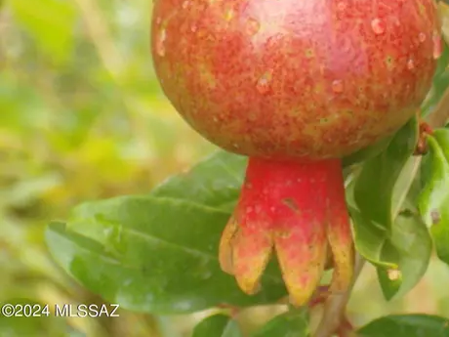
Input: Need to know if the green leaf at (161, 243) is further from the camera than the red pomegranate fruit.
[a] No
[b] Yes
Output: b
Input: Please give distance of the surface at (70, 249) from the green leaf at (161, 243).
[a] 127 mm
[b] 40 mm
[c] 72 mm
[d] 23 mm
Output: d
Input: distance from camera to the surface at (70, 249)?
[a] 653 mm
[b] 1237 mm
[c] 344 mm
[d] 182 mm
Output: c
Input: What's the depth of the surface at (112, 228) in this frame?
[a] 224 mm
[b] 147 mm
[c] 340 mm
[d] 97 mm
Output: c
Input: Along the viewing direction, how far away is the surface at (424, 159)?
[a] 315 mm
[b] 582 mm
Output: a
